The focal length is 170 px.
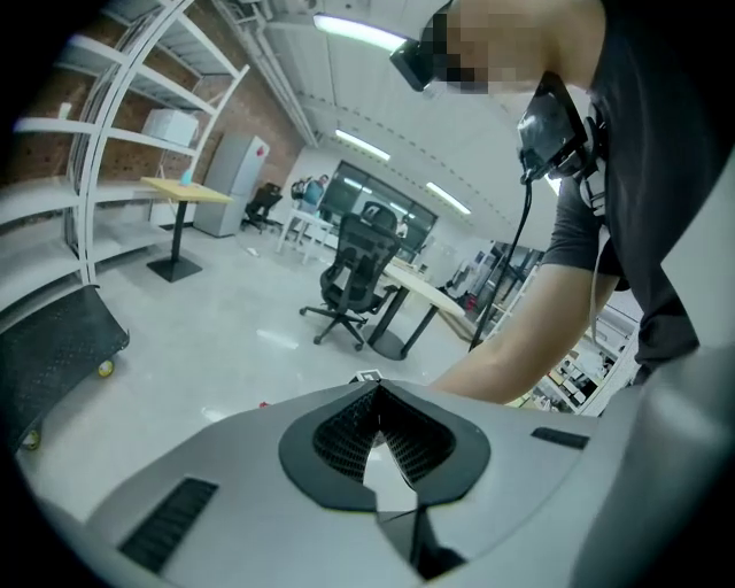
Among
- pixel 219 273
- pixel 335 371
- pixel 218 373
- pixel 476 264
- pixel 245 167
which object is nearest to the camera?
pixel 218 373

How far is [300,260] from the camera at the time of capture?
9.935 feet

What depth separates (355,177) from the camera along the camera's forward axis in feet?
15.12

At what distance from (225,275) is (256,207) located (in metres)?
2.13

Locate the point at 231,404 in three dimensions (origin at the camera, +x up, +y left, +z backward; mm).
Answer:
(-536, 696, -634)

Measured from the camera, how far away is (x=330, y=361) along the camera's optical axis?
1.29 metres

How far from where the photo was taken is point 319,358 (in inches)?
49.42

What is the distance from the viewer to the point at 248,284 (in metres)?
1.59

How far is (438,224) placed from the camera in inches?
206.27

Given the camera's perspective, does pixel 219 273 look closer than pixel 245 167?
Yes

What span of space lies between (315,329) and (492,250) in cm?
682.7

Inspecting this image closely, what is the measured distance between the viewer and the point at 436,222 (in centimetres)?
521.6

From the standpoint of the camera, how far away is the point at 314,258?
11.445 feet

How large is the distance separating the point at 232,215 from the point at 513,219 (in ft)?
18.79

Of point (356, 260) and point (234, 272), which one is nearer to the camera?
point (356, 260)

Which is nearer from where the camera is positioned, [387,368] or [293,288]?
[387,368]

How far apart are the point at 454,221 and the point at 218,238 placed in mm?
6184

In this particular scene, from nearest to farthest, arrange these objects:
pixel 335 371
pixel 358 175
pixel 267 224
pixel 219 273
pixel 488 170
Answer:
pixel 335 371 → pixel 219 273 → pixel 488 170 → pixel 267 224 → pixel 358 175

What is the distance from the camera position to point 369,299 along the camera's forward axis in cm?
135.7

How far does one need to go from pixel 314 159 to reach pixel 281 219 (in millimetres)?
2088

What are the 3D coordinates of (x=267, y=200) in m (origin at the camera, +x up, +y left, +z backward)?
(1.832, 2.004, -2.767)

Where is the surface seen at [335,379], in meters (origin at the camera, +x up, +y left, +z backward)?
(-0.593, 0.260, -1.156)

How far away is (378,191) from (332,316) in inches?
184.86
